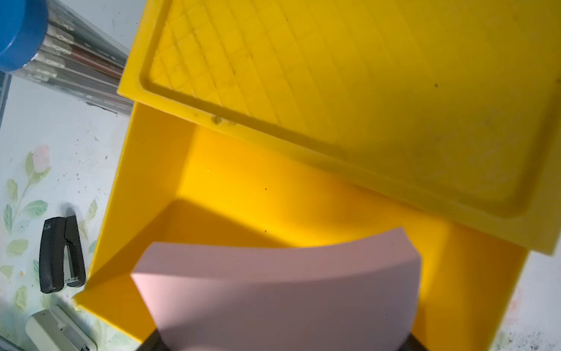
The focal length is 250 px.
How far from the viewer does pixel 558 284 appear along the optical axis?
0.885 ft

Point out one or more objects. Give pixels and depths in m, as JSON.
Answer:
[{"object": "pulled-out top drawer", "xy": [258, 196], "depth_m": 0.182}]

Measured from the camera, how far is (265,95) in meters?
0.11

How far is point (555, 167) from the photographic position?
0.09 metres

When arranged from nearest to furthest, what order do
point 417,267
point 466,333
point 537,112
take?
point 417,267 → point 537,112 → point 466,333

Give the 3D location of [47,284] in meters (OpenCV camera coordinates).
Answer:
(-0.330, 0.142, 0.344)

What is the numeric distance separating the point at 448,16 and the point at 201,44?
102 millimetres

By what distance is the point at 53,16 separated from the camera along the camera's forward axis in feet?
0.60

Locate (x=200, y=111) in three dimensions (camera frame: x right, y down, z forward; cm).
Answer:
(-3.6, -2.6, 11.2)

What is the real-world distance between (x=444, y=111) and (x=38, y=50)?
10.28 inches

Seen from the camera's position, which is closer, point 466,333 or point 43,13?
point 466,333

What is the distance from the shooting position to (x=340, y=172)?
0.336 ft

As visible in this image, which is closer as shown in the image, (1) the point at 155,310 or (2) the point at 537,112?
(1) the point at 155,310

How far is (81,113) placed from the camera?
40.7 cm

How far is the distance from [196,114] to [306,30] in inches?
2.31

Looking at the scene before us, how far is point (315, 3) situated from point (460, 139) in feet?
0.25

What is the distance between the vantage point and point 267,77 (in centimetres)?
11.2

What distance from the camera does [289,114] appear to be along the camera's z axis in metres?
0.11
